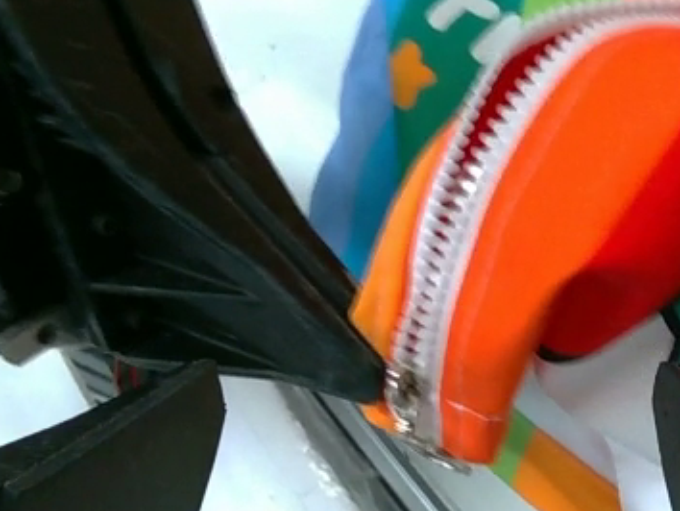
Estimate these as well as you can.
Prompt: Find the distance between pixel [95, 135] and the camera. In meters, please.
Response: 0.177 m.

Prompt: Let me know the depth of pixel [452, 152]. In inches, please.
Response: 6.5 in.

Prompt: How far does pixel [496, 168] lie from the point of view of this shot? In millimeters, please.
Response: 156 mm.

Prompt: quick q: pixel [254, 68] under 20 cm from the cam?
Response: No.

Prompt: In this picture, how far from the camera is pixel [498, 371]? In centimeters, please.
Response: 16.1 cm.

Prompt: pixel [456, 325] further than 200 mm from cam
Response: No.

